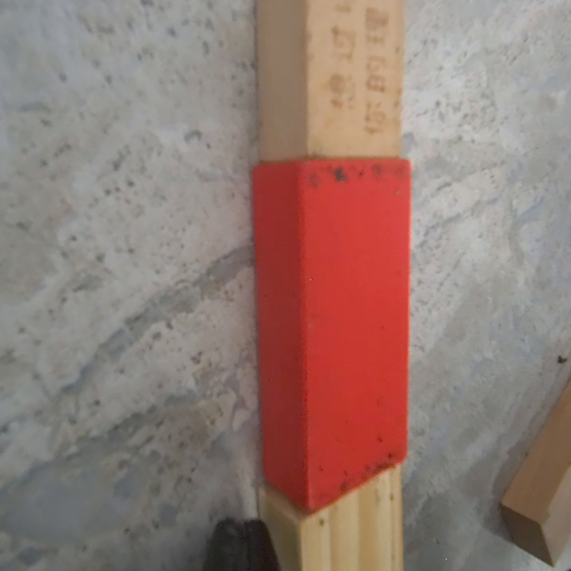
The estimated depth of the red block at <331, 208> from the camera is 8.1 centimetres.
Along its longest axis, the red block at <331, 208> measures 5.8 centimetres.
